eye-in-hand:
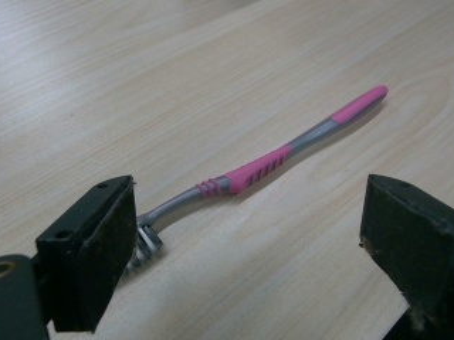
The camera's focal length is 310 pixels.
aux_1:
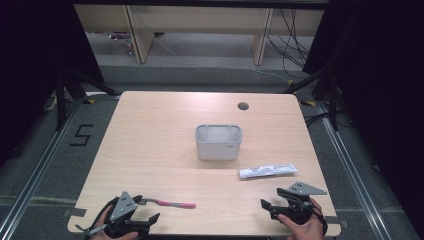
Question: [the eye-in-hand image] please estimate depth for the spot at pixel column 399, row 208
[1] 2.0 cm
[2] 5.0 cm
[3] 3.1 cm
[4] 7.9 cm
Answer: 4

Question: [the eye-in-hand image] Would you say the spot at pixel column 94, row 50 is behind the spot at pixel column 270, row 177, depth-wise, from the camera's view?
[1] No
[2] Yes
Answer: 2

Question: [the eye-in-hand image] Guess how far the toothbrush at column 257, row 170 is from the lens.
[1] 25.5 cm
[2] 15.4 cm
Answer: 2

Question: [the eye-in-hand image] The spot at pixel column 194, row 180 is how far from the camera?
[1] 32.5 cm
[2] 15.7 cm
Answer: 2

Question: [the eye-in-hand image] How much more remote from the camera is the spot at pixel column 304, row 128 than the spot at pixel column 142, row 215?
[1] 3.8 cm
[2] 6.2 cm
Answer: 1

